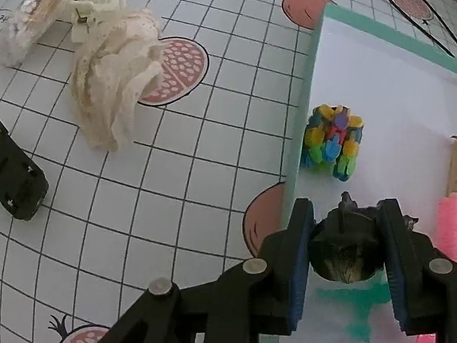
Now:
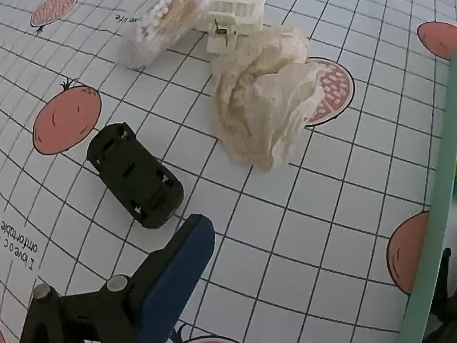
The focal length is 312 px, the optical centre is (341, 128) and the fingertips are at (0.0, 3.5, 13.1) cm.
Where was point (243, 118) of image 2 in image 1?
[92, 102]
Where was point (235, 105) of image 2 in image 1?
[88, 90]
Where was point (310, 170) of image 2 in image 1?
[162, 149]
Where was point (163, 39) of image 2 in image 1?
[32, 33]
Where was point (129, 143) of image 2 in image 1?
[3, 139]
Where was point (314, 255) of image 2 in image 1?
[170, 234]
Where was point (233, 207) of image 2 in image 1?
[93, 193]
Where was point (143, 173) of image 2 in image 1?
[14, 167]
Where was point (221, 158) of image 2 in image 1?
[81, 145]
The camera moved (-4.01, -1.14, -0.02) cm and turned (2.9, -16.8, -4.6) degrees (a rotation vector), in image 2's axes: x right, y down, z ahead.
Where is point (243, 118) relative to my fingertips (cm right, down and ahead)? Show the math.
In image 1: (92, 102)
Lens distortion: too large to triangulate
Depth ≈ 18.5 cm
Right of the camera ≈ -6.0 cm
Down from the camera ≈ -0.6 cm
From the fingertips = (right, down, depth) − fingertips = (-6.0, -0.6, 18.5) − (0.0, 3.5, 13.1) = (-6.0, -4.1, 5.4) cm
Between the fingers? no
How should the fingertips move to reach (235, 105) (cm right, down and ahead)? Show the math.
In image 1: (88, 90)
Lens distortion: too large to triangulate
Depth ≈ 18.6 cm
Right of the camera ≈ -6.6 cm
Down from the camera ≈ -1.5 cm
From the fingertips = (right, down, depth) − fingertips = (-6.6, -1.5, 18.6) − (0.0, 3.5, 13.1) = (-6.6, -5.0, 5.5) cm
Between the fingers? no
